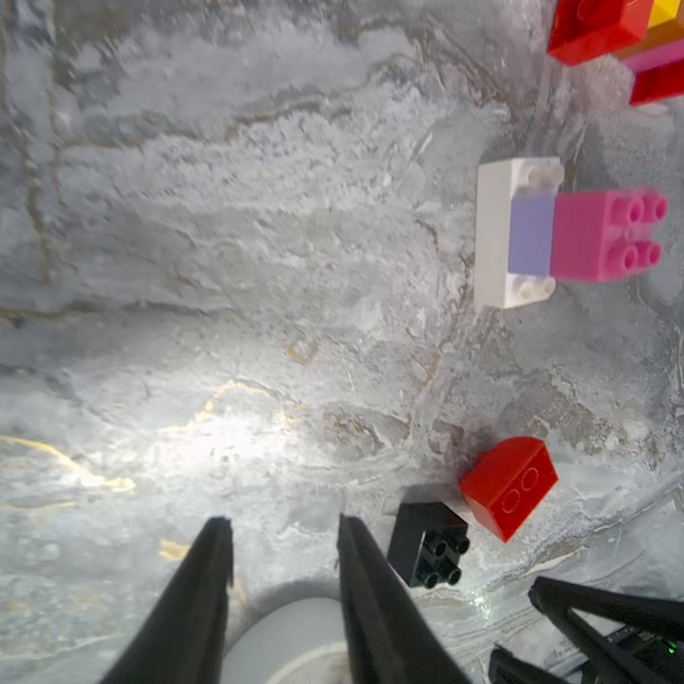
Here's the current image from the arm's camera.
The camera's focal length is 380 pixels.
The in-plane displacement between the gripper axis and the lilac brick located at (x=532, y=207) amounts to four inches right and two inches up.
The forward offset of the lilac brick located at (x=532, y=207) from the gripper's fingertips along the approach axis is four inches.
